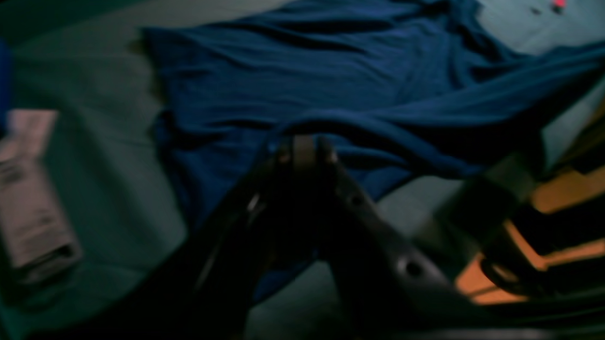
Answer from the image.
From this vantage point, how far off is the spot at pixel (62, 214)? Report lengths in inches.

11.3 in.

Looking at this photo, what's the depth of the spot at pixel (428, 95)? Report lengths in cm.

44.3 cm.

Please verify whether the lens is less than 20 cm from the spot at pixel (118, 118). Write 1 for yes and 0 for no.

0

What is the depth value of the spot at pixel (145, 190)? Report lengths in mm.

313 mm.

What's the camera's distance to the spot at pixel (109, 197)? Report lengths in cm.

30.4 cm.

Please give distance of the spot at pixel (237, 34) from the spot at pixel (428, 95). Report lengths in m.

0.299 m.

